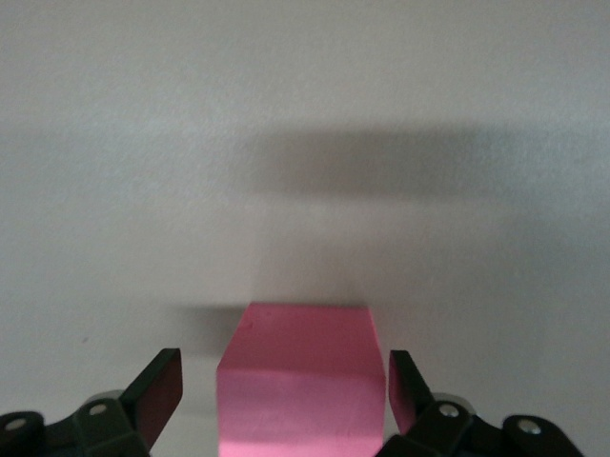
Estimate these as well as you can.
Q: Give me the range from the camera to point x=281, y=416. Measure in millimetres.
A: 129
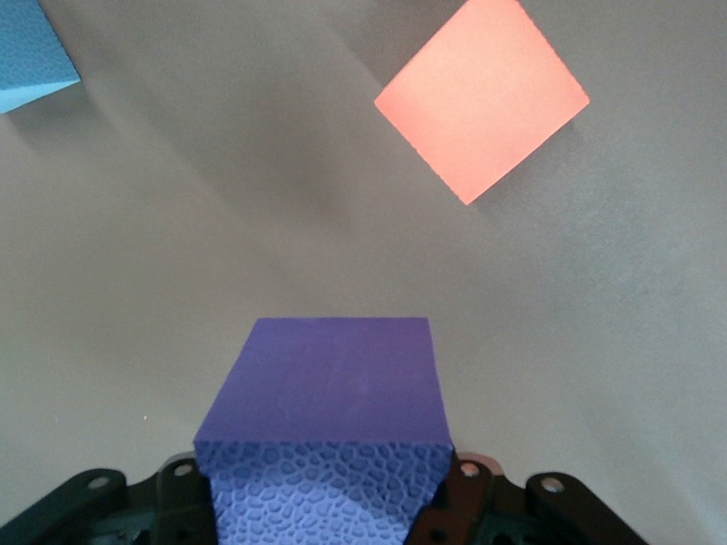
Q: Give me the range from the camera to point x=318, y=106. Measure in millimetres.
A: 239
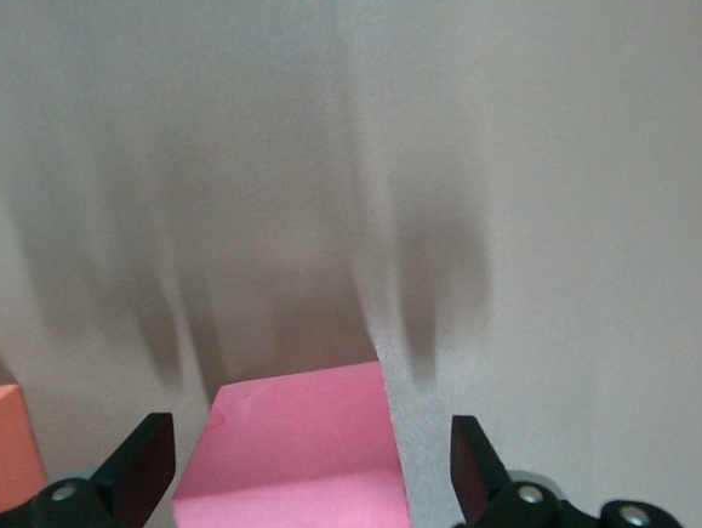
Q: Give me the range from the camera to point x=369, y=514. Measure in millimetres.
A: 114
